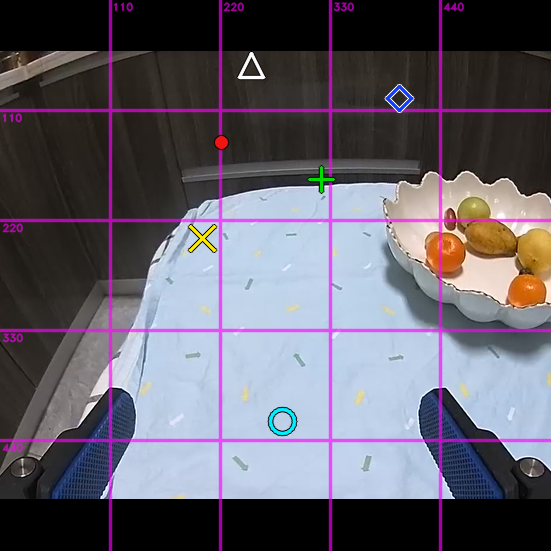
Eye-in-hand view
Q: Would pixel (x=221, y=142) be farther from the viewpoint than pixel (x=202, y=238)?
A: yes
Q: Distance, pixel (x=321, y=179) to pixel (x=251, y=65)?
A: 32.1 centimeters
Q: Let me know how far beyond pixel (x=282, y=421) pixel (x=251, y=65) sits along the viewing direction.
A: 41.9 centimeters
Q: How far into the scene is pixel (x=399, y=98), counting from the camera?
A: 71.8 centimeters
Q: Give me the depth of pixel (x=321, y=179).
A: 86.0 centimeters
